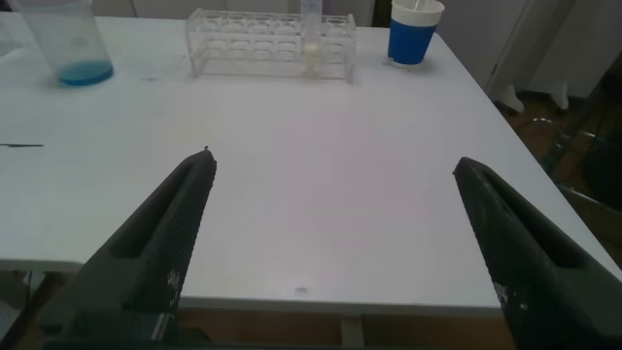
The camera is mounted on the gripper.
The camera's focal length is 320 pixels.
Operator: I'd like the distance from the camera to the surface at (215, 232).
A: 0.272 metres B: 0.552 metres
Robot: A: 0.272 metres
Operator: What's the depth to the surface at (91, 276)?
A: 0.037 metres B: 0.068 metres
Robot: B: 0.068 metres
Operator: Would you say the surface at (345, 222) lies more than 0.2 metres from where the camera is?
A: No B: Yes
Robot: B: Yes
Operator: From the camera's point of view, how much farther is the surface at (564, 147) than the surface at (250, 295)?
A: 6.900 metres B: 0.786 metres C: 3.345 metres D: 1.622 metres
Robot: B: 0.786 metres
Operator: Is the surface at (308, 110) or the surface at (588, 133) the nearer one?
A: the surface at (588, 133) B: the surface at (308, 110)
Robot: B: the surface at (308, 110)
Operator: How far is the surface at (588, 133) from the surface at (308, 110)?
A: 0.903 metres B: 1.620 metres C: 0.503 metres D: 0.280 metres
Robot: B: 1.620 metres
